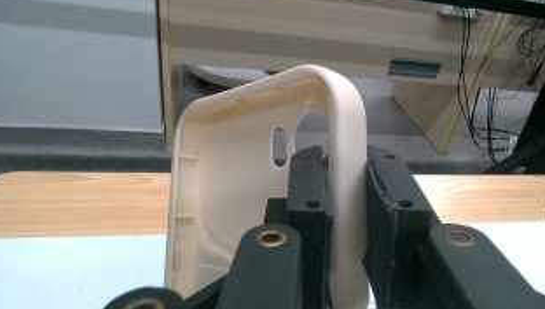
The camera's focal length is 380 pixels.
How far is the spot at x=523, y=161 from the cream phone case at x=231, y=191?
Answer:
Measured point to point, the spot at x=523, y=161 and the cream phone case at x=231, y=191 are 1.52 m apart.
How far is the spot at x=208, y=35 from the spot at x=353, y=121?
Answer:
Measured point to point, the spot at x=208, y=35 and the spot at x=353, y=121 are 1.25 m apart.
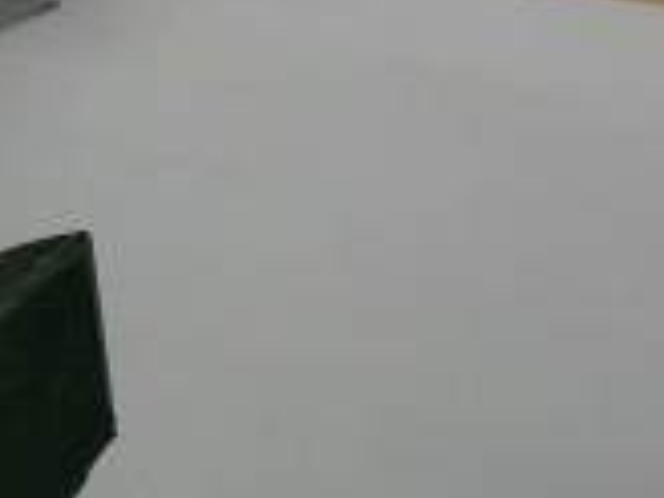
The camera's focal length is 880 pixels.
How far is the spot at x=216, y=374 from the spot at x=334, y=309?
Answer:
Measured point to point, the spot at x=216, y=374 and the spot at x=334, y=309 are 0.04 m apart.
How far is the spot at x=232, y=131 from the spot at x=103, y=240?
Answer:
Measured point to point, the spot at x=232, y=131 and the spot at x=103, y=240 are 0.08 m apart.
